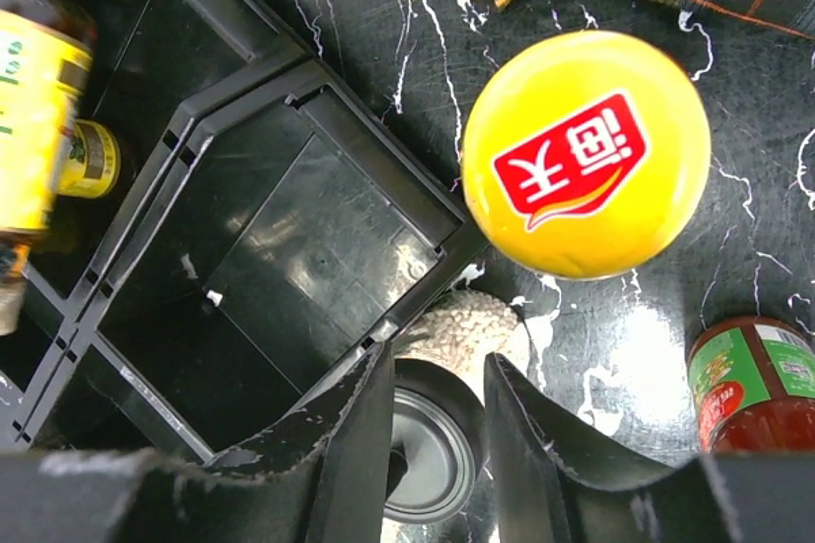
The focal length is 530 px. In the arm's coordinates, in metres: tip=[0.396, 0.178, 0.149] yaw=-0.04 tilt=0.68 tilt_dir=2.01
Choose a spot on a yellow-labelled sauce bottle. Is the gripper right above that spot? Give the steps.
Yellow-labelled sauce bottle: pixel (46, 34)
Where the gripper would land: (529, 263)
Offset right in the picture ≈ -0.186 m
Offset up in the picture ≈ 0.106 m
Picture right, in the arm's axes = (cos(yaw), sin(yaw)) = (cos(-0.04), sin(-0.04)) = (0.999, -0.040)
Picture up, in the arm's axes = (-sin(yaw), cos(yaw)) = (0.040, 0.999)
Move = offset right × picture right + offset up × picture up = -0.186 × (0.999, -0.040) + 0.106 × (0.040, 0.999) = (-0.182, 0.113) m
Target = tip + move = (0.396, 0.178) + (-0.182, 0.113) = (0.214, 0.291) m
Distance to move = √((-0.182)² + 0.113²) = 0.214 m
Lined up (within 0.02 m)? 0.214 ≥ 0.02, so no
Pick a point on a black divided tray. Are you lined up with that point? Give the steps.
Black divided tray: pixel (294, 240)
Where the gripper would land: (529, 263)
Offset right in the picture ≈ -0.136 m
Offset up in the picture ≈ 0.006 m
Picture right, in the arm's axes = (cos(yaw), sin(yaw)) = (cos(-0.04), sin(-0.04)) = (0.999, -0.040)
Picture up, in the arm's axes = (-sin(yaw), cos(yaw)) = (0.040, 0.999)
Move = offset right × picture right + offset up × picture up = -0.136 × (0.999, -0.040) + 0.006 × (0.040, 0.999) = (-0.136, 0.011) m
Target = tip + move = (0.396, 0.178) + (-0.136, 0.011) = (0.260, 0.189) m
Distance to move = √((-0.136)² + 0.011²) = 0.136 m
Lined up (within 0.02 m)? 0.136 ≥ 0.02, so no
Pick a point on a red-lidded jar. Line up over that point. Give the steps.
Red-lidded jar: pixel (768, 397)
Where the gripper would land: (529, 263)
Offset right in the picture ≈ 0.097 m
Offset up in the picture ≈ -0.023 m
Picture right, in the arm's axes = (cos(yaw), sin(yaw)) = (cos(-0.04), sin(-0.04)) = (0.999, -0.040)
Picture up, in the arm's axes = (-sin(yaw), cos(yaw)) = (0.040, 0.999)
Move = offset right × picture right + offset up × picture up = 0.097 × (0.999, -0.040) + (-0.023) × (0.040, 0.999) = (0.096, -0.027) m
Target = tip + move = (0.396, 0.178) + (0.096, -0.027) = (0.492, 0.151) m
Distance to move = √(0.096² + (-0.027)²) = 0.100 m
Lined up already (within 0.02 m)? 0.100 ≥ 0.02, so no
